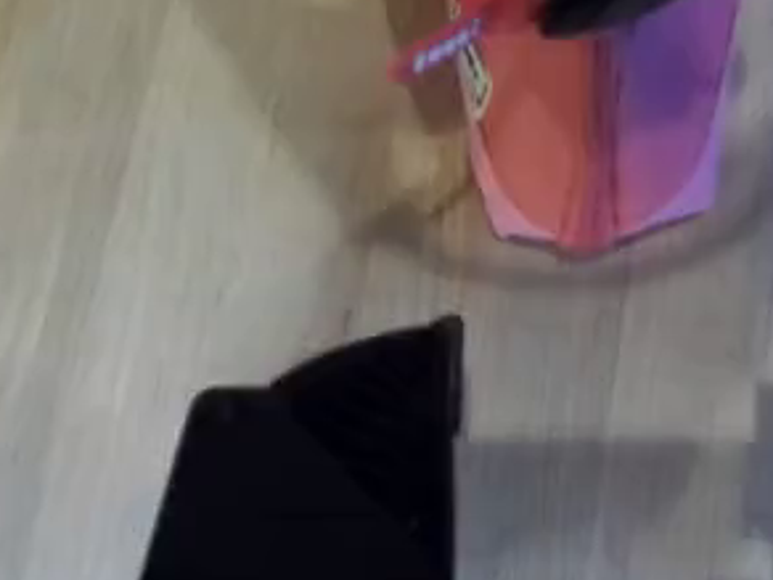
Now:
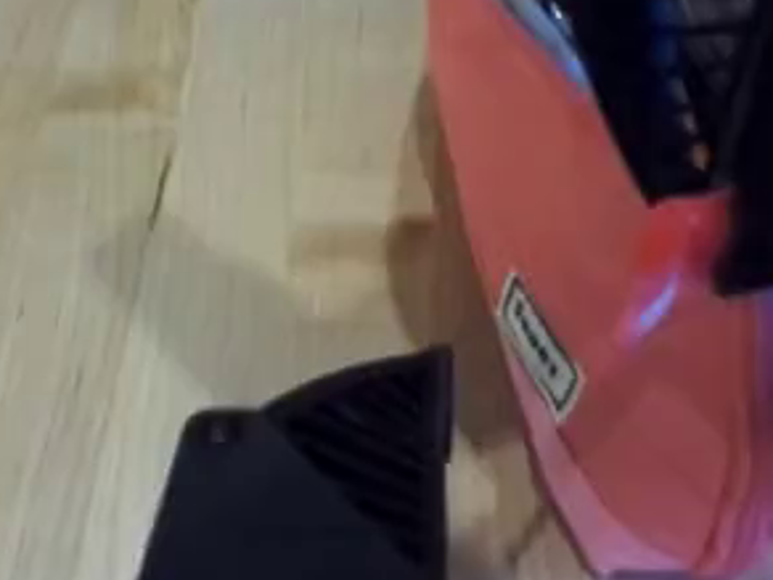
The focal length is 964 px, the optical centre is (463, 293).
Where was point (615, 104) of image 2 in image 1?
out of view
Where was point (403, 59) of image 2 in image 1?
out of view
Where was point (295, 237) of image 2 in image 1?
out of view
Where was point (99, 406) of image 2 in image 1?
[142, 59]
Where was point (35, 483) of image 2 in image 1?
[93, 113]
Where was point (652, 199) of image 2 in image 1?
out of view
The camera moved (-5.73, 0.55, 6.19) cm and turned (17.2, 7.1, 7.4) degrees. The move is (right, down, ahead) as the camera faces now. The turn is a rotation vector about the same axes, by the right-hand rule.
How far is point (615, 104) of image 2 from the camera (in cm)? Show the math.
Same point in image 1: out of view, so can't triangulate
Depth ≈ 15.8 cm
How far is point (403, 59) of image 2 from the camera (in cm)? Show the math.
Same point in image 1: out of view, so can't triangulate
Depth ≈ 34.1 cm
